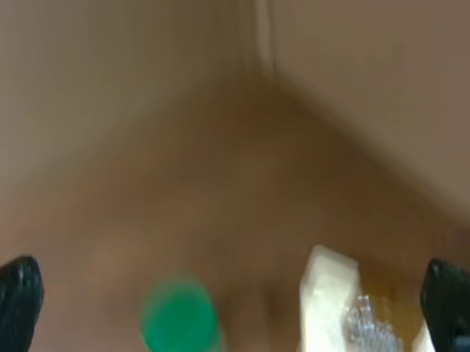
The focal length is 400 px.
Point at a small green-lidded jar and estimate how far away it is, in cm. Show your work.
Location: (180, 323)
Edges: (144, 316), (217, 316)
Apparent size = 217 − 144 = 73 px
Actual size ≈ 6.5 cm
Distance from the camera = focal length × actual size / apparent size = 400 × 6.5 / 73 = 35.6 cm
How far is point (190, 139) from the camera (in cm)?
60.3
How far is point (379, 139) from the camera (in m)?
0.54
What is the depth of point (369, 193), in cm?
50.3
